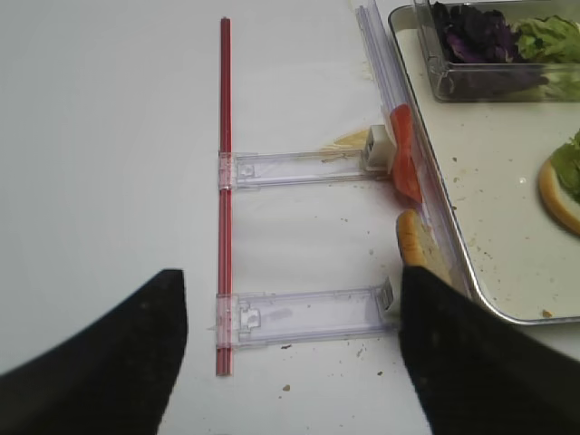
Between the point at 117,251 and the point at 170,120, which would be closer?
the point at 117,251

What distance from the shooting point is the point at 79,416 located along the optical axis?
6.3 cm

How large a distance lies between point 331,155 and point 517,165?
17.1cm

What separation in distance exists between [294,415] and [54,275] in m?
0.213

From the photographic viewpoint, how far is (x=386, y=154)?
38.5 centimetres

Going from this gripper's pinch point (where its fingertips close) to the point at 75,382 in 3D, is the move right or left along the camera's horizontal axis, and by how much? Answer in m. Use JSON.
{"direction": "left", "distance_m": 0.033}

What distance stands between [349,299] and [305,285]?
0.115 ft

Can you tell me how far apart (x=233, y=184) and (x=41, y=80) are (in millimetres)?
250

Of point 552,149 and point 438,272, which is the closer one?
point 438,272

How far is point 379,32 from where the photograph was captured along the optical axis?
1.696ft

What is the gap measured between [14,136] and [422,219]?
0.388 meters

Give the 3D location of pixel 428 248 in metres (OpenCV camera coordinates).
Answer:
(0.095, 0.036, 0.308)

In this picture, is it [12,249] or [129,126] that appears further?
[129,126]

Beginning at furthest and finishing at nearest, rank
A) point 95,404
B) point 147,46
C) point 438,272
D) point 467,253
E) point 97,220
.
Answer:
point 147,46 > point 97,220 > point 467,253 > point 438,272 > point 95,404

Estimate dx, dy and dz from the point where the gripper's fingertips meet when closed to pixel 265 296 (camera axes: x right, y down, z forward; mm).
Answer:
(-21, 49, 221)

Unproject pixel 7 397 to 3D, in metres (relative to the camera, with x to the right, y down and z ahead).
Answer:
(-0.039, 0.028, 0.062)

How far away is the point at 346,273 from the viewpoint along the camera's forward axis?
353mm

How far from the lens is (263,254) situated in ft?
1.188

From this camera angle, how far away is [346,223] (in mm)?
378

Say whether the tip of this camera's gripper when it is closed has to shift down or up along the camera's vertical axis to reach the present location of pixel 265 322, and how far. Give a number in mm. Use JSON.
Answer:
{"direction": "down", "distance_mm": 66}

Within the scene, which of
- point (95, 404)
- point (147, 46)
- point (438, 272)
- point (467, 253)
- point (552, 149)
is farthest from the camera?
point (147, 46)

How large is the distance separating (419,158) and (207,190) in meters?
0.194

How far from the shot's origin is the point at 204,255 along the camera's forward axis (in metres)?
0.362

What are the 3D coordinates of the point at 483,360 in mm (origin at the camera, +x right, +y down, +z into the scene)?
(32, 27, 74)

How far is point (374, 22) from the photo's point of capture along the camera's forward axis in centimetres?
52.7

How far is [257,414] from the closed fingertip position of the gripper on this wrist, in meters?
0.214

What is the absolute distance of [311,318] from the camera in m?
0.333
